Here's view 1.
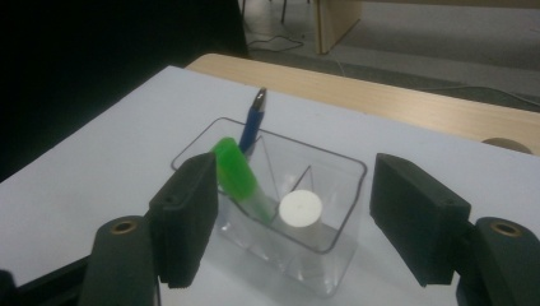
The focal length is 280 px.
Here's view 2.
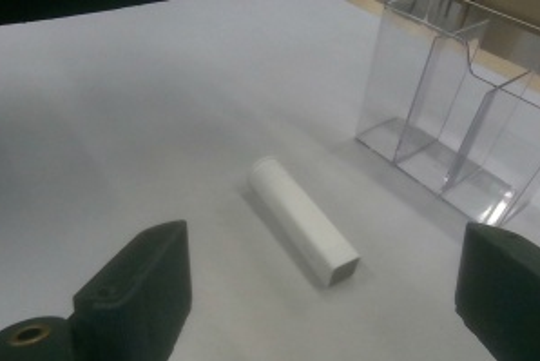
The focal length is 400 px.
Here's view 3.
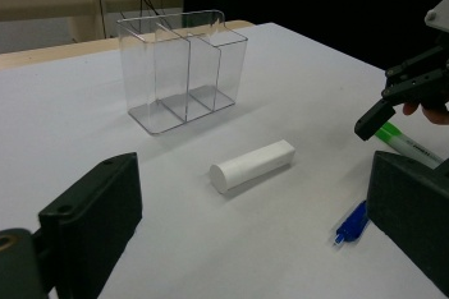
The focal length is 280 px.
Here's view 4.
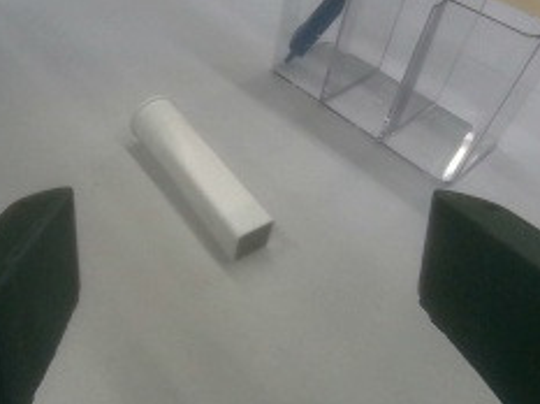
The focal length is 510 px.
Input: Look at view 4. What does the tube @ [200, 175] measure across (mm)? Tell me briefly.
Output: Looks like 22 millimeters.
